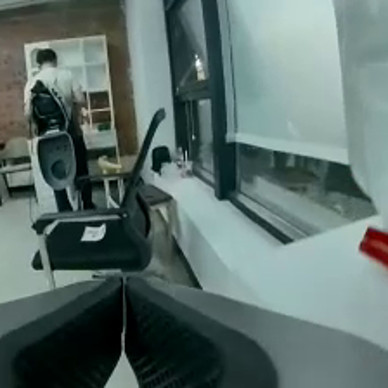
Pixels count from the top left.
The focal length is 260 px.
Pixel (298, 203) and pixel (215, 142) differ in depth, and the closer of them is pixel (298, 203).
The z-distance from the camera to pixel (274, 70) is 1.10 meters.
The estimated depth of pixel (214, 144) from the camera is 1.59 meters.
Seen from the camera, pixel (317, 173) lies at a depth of 1.06 meters.
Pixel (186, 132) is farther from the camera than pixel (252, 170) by 0.89 meters.
